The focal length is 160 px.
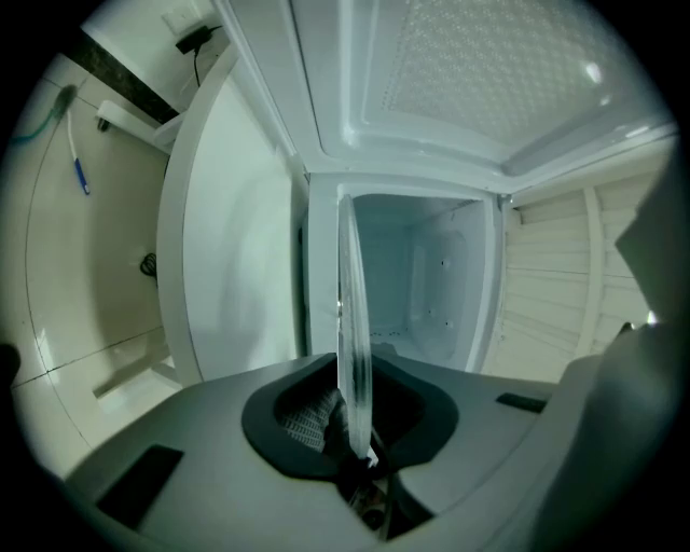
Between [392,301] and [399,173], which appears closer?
[399,173]

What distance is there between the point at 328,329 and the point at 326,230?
0.312 ft

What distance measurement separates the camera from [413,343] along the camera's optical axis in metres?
0.336

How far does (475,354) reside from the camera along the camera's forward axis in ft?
0.565

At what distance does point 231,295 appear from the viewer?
0.080 metres

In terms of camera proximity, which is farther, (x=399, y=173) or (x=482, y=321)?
(x=482, y=321)

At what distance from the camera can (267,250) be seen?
0.115 metres

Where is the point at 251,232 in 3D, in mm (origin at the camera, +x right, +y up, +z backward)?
(-62, 29, -95)

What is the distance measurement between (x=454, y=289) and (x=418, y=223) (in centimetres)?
16.3

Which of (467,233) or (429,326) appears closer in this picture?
(467,233)

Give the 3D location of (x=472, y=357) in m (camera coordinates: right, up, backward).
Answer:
(0.168, -0.109, -0.172)

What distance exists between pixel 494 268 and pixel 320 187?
217 millimetres

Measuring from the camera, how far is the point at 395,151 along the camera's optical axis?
0.326ft

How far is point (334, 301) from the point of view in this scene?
0.151 m

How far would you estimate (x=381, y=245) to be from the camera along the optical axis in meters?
0.392

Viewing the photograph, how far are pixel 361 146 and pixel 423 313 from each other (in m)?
0.343

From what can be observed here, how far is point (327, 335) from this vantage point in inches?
6.15
